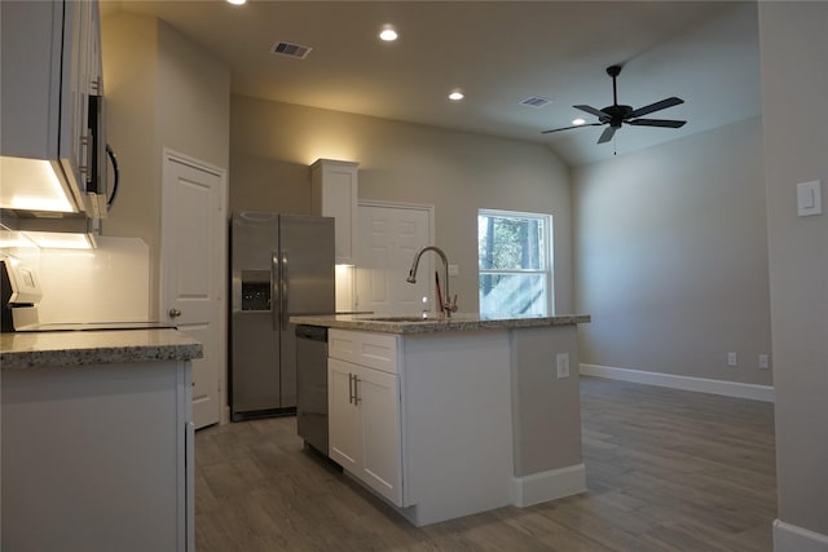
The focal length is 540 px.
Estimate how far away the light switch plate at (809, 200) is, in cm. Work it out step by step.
Edge pixels: (809, 181), (809, 216)
Real size: about 12.3 cm
Size in pixels = 216 - 181 = 35 px
Distance = focal length * real size / size in pixels = 540 * 12.3 / 35 = 189.8 cm
